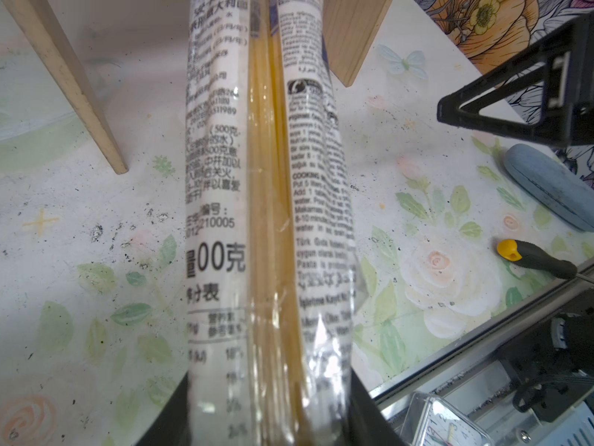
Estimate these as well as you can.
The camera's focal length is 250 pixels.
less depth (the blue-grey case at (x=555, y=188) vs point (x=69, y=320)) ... Point (x=69, y=320)
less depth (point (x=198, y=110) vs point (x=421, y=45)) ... Point (x=198, y=110)
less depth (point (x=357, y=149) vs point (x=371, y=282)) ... Point (x=371, y=282)
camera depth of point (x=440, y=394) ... 28.8 centimeters
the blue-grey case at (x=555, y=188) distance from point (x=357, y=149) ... 29.7 centimeters
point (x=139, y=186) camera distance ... 28.8 centimeters
